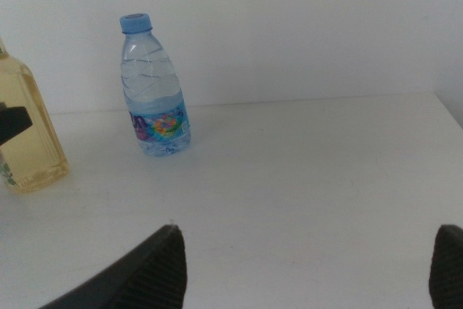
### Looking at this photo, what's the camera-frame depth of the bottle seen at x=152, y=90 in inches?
Around 19in.

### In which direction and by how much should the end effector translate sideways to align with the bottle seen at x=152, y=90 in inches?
Left: 6in.

